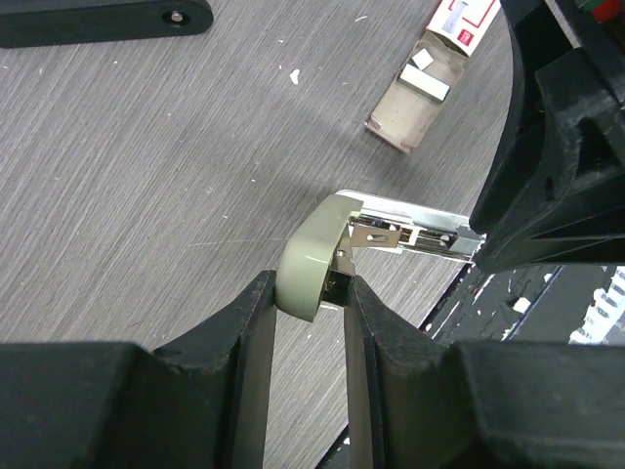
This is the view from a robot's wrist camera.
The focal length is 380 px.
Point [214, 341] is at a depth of 79 millimetres.
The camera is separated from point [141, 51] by 277 millimetres.
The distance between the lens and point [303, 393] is 305 millimetres.
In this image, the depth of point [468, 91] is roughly 290 millimetres.
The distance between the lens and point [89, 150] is 282 millimetres.
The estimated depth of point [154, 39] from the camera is 277 millimetres.
